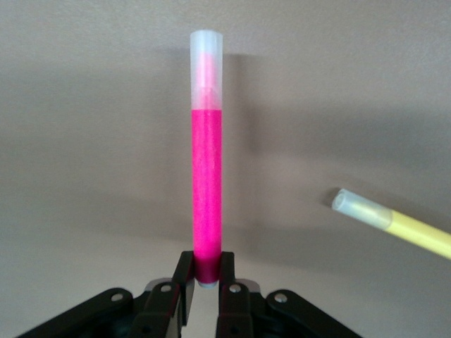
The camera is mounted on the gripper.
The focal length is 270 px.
(1) which one closer to camera, the yellow pen at <394, 224> or the magenta pen at <207, 155>?
Solution: magenta pen
